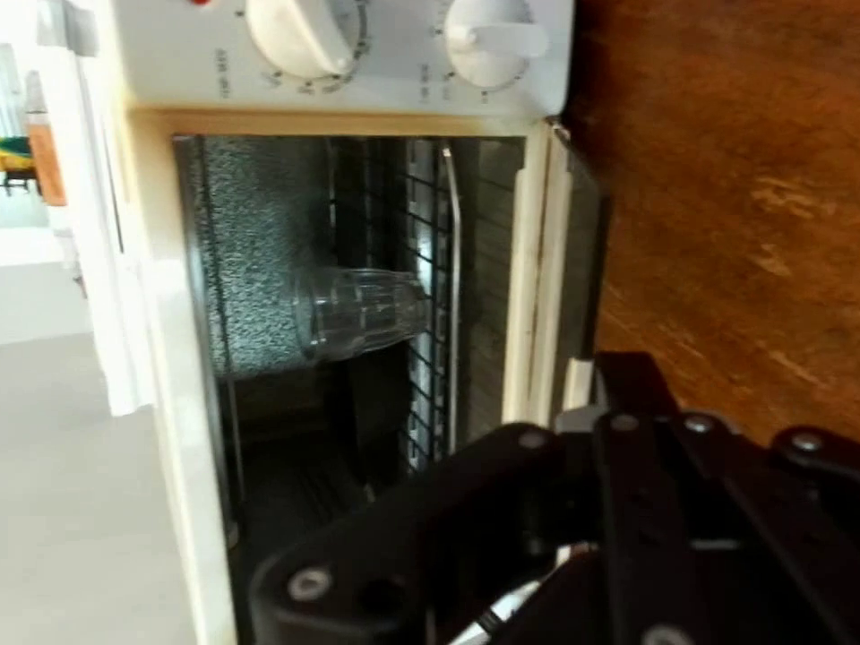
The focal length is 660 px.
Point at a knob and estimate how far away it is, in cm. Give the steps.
Location: (303, 36)
Opposite edges: (253, 40), (346, 40)
Apparent size = 346 - 253 = 93 px
Actual size ≈ 3.1 cm
Depth = focal length × actual size / apparent size = 660 × 3.1 / 93 = 22.0 cm
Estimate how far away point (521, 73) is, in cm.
27.8
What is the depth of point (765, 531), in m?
0.089
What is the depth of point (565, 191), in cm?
29.8
